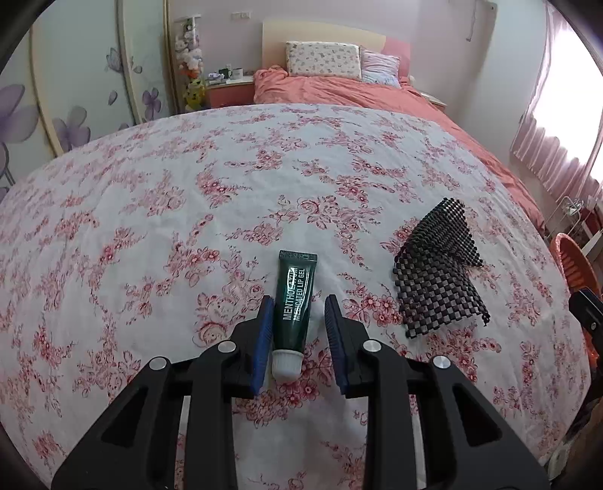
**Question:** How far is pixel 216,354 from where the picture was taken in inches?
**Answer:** Approx. 2.5 inches

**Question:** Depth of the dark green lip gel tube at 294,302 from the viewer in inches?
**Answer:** Approx. 4.5 inches

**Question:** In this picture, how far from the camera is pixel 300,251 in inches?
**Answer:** Approx. 6.2 inches

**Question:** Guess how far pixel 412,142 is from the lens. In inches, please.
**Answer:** Approx. 11.8 inches

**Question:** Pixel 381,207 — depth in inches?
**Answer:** Approx. 7.6 inches

